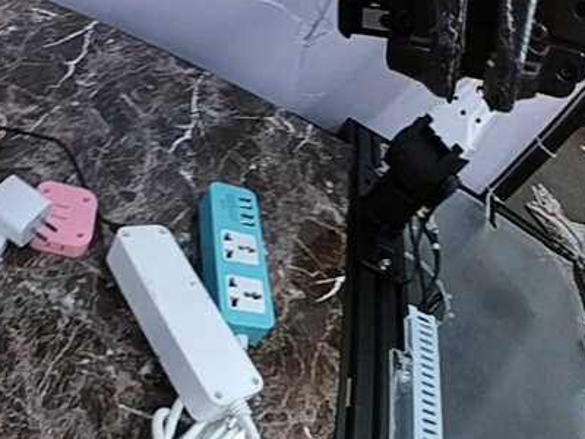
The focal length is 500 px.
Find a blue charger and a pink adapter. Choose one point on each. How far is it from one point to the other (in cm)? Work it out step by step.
Blue charger: at (236, 274), depth ~ 42.8 cm
Pink adapter: at (66, 236), depth ~ 38.8 cm
Gap in the image plane ~ 14.0 cm
Depth gap = 42.8 - 38.8 = 4.0 cm
Total distance = sqrt(gap in the image plane**2 + depth gap**2) = sqrt(14.0**2 + 4.0**2) = 14.6 cm
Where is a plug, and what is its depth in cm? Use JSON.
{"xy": [15, 208], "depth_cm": 35.0}
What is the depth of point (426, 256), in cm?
62.1
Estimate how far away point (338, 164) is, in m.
0.673
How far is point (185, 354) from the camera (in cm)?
33.0
